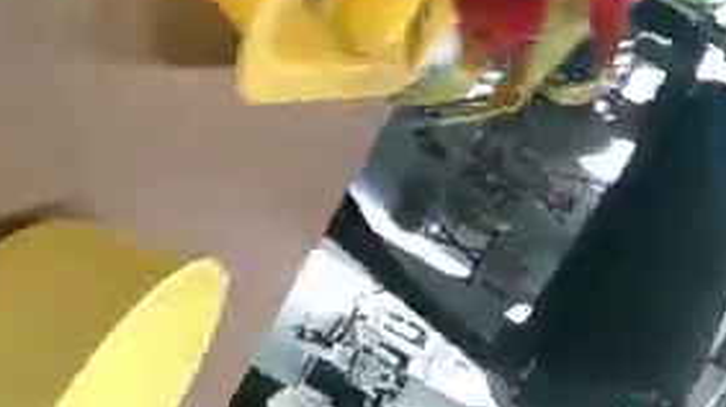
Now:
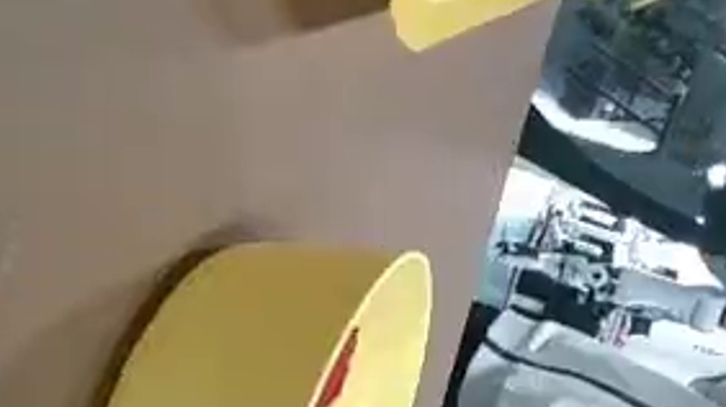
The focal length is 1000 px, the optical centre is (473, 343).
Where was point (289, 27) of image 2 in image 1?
[157, 60]
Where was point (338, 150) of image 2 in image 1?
[165, 173]
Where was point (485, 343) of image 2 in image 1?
out of view
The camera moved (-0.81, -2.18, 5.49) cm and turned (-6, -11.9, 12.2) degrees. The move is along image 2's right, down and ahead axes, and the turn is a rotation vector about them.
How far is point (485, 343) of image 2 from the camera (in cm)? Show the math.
Match in image 1: out of view, so can't triangulate
Estimated depth ~ 131.3 cm
